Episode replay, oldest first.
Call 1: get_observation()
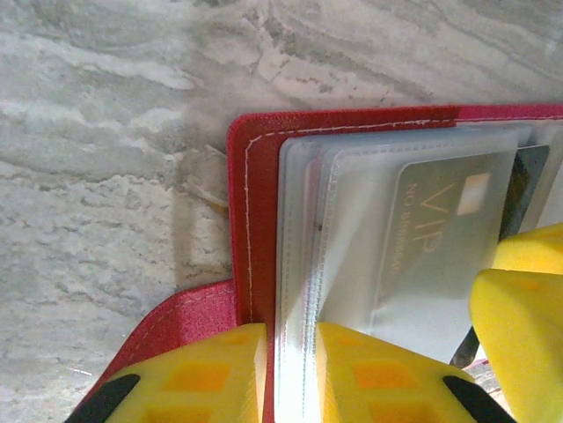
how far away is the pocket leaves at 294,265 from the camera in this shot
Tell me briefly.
Maybe 82 mm.

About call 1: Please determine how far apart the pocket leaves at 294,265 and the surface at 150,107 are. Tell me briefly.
Close to 46 mm.

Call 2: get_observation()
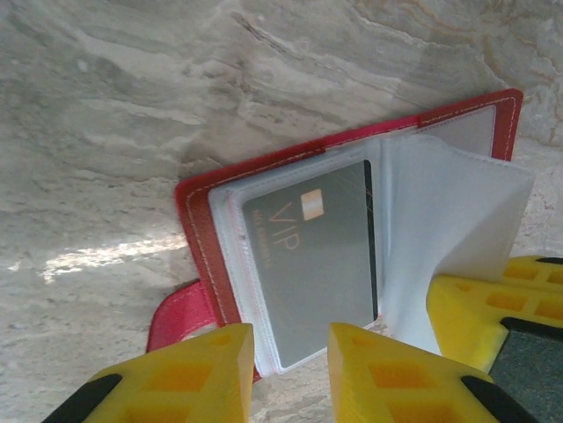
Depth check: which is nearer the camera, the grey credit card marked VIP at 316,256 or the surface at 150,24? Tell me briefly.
The surface at 150,24.

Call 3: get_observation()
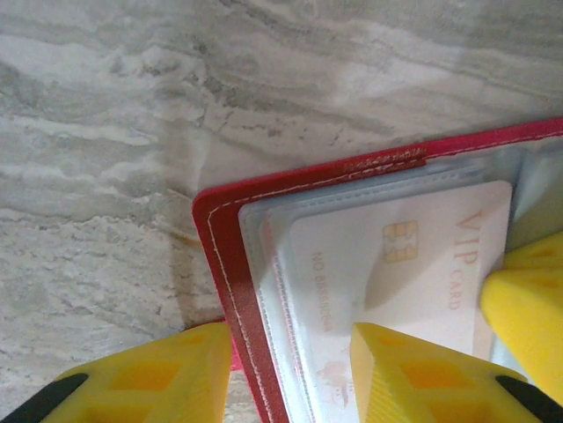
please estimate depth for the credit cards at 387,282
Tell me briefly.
92 mm, roughly.

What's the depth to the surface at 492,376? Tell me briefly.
The surface at 492,376 sits about 62 mm away.

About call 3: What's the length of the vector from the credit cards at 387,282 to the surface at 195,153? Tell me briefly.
That's roughly 59 mm.

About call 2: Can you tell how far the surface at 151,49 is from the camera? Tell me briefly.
The depth is 98 mm.

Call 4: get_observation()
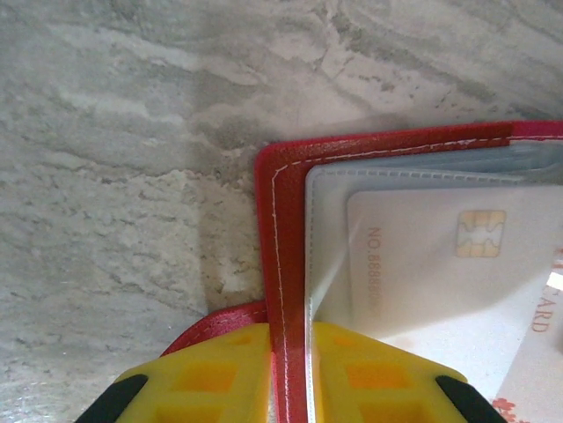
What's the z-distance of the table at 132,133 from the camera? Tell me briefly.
That's 62 mm.

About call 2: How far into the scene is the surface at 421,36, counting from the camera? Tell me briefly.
I'd estimate 133 mm.

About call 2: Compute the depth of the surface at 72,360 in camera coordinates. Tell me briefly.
124 mm, roughly.

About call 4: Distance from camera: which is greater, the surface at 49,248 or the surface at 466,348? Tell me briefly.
That would be the surface at 466,348.

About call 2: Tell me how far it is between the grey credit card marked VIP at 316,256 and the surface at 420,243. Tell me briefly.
They're about 45 mm apart.

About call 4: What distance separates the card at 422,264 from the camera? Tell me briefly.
Depth: 86 mm.

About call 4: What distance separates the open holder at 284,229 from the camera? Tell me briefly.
Roughly 77 mm.

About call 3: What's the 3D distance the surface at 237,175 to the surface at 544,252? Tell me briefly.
83 mm

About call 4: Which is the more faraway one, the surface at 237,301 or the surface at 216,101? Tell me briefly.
Looks like the surface at 237,301.

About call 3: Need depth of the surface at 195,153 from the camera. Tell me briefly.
I'd estimate 78 mm.

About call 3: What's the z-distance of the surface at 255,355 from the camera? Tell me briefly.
Depth: 103 mm.

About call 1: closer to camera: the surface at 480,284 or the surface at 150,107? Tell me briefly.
The surface at 150,107.

